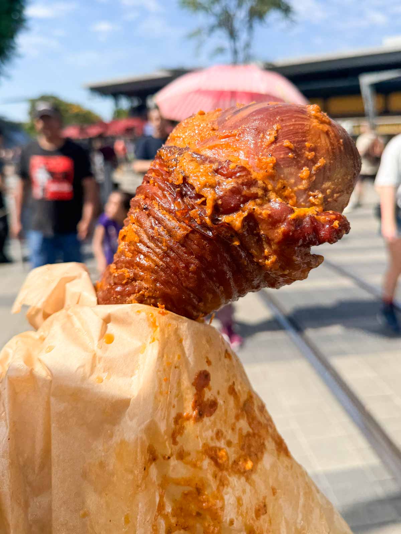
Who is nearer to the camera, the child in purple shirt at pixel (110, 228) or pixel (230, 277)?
The closer one is pixel (230, 277).
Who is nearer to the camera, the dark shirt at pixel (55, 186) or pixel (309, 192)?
The closer one is pixel (309, 192).
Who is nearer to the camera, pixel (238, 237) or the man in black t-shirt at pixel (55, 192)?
The closer one is pixel (238, 237).
